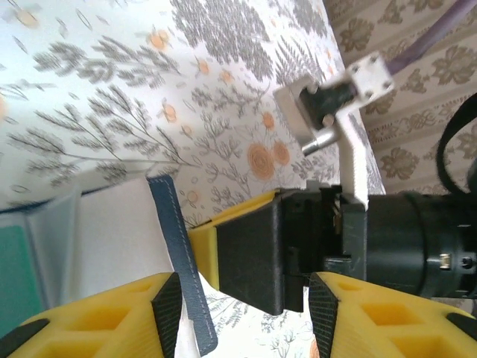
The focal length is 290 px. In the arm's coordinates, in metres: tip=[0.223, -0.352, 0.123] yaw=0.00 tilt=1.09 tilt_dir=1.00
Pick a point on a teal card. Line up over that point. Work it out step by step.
Teal card: at (13, 277)
Spot straight below the gripper: (109, 292)
Gap right in the picture ≈ -0.047 m
Gap up in the picture ≈ 0.005 m
Picture right, in the arm's axes = (cos(yaw), sin(yaw)) = (cos(0.00), sin(0.00)) = (1.000, 0.000)
Picture up, in the arm's axes = (-sin(yaw), cos(yaw)) = (0.000, 1.000)
Move = gap right · picture right + gap up · picture up = -0.047 · (1.000, 0.000) + 0.005 · (0.000, 1.000) = (-0.047, 0.005) m
New position = tip + move = (0.223, -0.352) + (-0.047, 0.005) = (0.176, -0.347) m
Length of the move = √((-0.047)² + 0.005²) = 0.047 m
Lined up already (within 0.02 m)? 0.047 ≥ 0.02, so no
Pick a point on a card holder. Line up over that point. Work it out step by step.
Card holder: at (177, 253)
Spot straight below the gripper: (109, 292)
Gap right in the picture ≈ 0.020 m
Gap up in the picture ≈ 0.020 m
Picture right, in the arm's axes = (cos(yaw), sin(yaw)) = (cos(0.00), sin(0.00)) = (1.000, 0.000)
Picture up, in the arm's axes = (-sin(yaw), cos(yaw)) = (0.000, 1.000)
Move = gap right · picture right + gap up · picture up = 0.020 · (1.000, 0.000) + 0.020 · (0.000, 1.000) = (0.020, 0.020) m
New position = tip + move = (0.223, -0.352) + (0.020, 0.020) = (0.243, -0.332) m
Length of the move = √(0.020² + 0.020²) = 0.028 m
Lined up already (within 0.02 m)? 0.028 ≥ 0.02, so no
